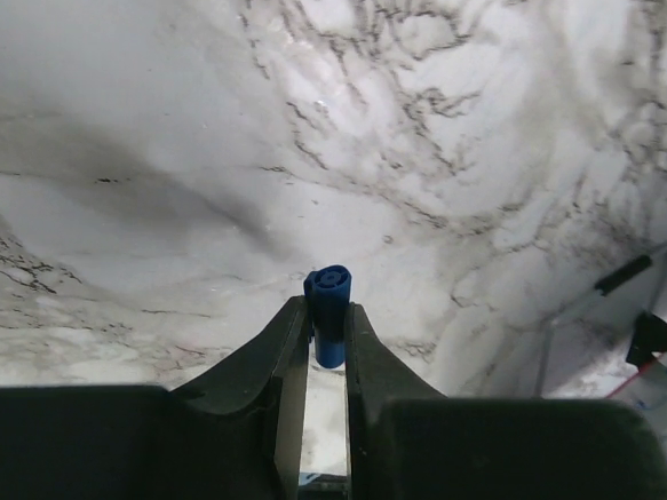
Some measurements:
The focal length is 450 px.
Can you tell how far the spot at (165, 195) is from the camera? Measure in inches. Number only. 5.6
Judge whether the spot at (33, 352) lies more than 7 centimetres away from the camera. yes
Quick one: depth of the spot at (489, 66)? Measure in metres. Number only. 0.172
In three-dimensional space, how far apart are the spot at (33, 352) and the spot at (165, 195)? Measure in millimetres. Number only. 71
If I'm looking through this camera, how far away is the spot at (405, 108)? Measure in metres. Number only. 0.165
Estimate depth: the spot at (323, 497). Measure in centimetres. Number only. 32.6
